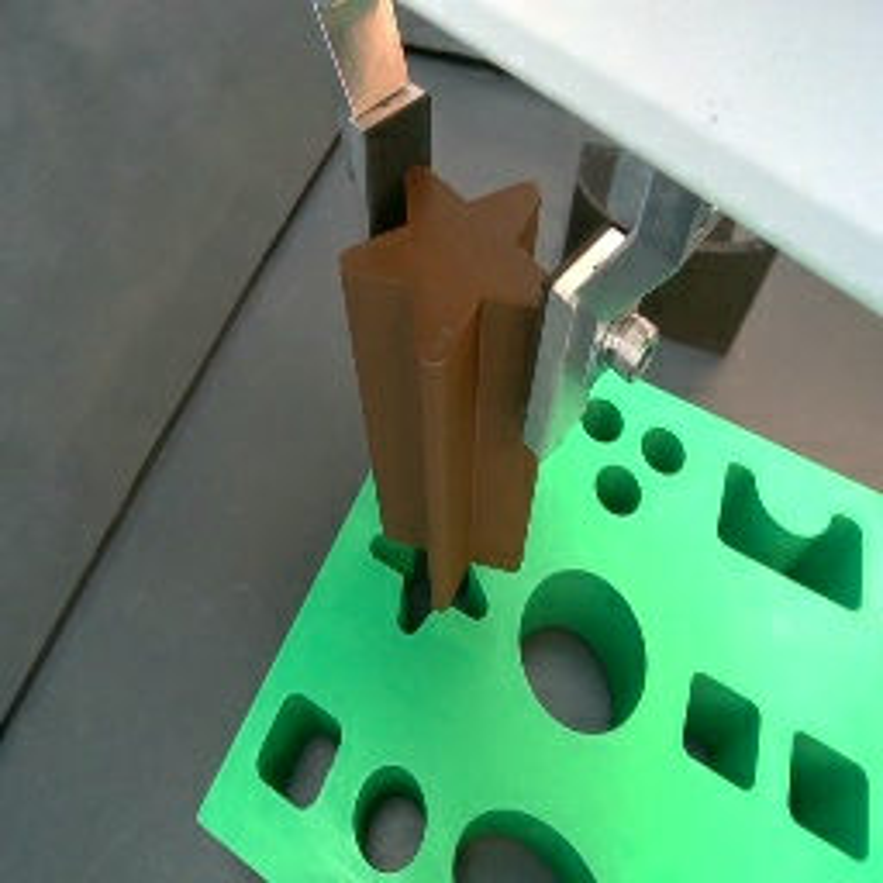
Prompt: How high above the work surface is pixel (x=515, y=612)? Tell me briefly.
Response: Pixel (x=515, y=612) is 0.049 m above the work surface.

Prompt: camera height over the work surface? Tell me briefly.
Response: The camera is 0.267 m above the work surface.

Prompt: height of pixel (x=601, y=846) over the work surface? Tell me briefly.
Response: Pixel (x=601, y=846) is 0.049 m above the work surface.

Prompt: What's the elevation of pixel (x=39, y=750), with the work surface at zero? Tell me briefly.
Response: Measured up from the work surface, pixel (x=39, y=750) is at 0.000 m.

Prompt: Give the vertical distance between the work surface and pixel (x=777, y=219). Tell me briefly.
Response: Measured up from the work surface, pixel (x=777, y=219) is at 0.226 m.

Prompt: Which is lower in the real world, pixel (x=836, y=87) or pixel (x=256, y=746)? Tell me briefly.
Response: Of pixel (x=836, y=87) and pixel (x=256, y=746), pixel (x=256, y=746) is lower.

